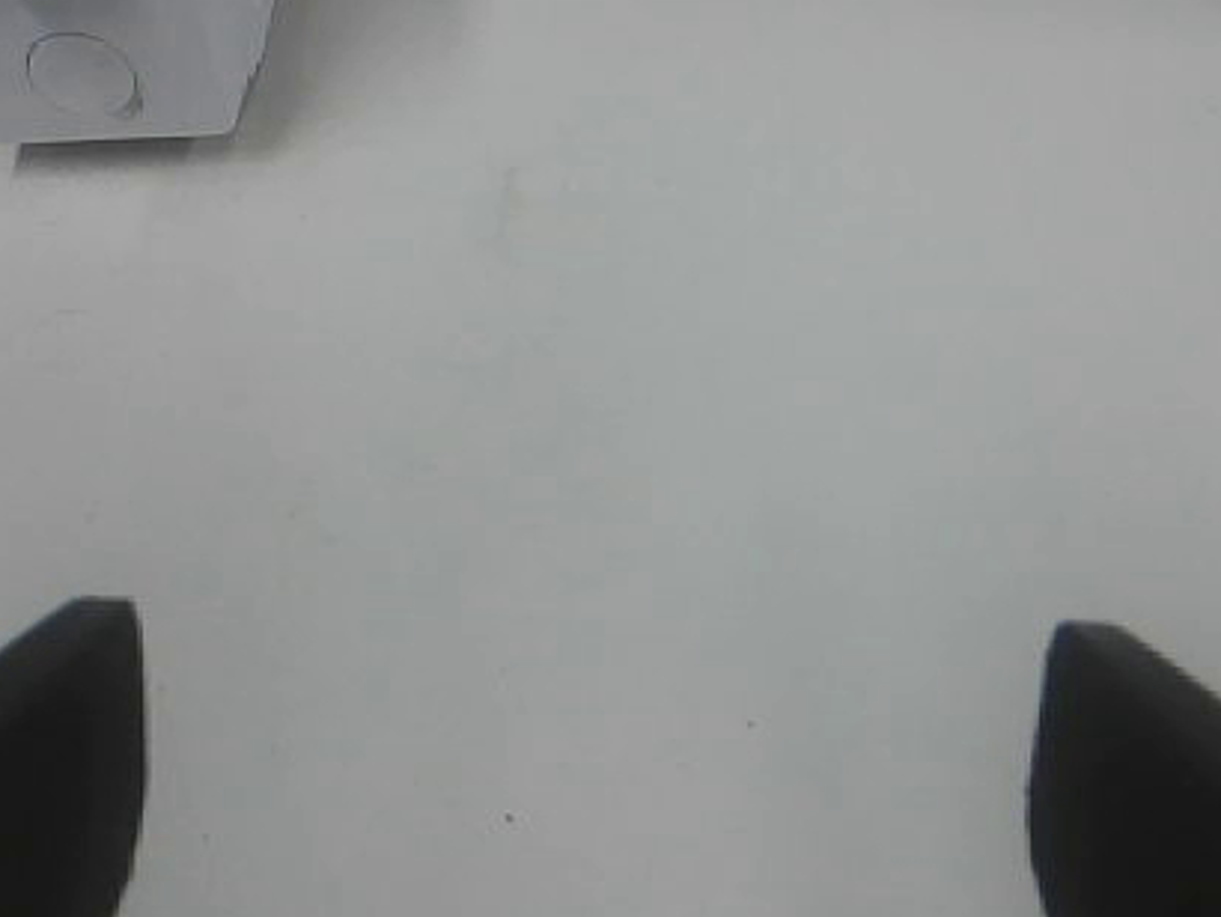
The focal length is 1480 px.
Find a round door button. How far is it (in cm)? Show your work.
Pixel: (78, 69)
Edges: (28, 75), (135, 75)
Span in pixels = 135 − 28 = 107 px
Physical span ≈ 3.5 cm
Depth = focal length × physical span / span in pixels = 1480 × 3.5 / 107 = 48.4 cm
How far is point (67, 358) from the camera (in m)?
0.476
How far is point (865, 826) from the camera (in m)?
0.356
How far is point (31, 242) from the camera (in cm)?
51.4
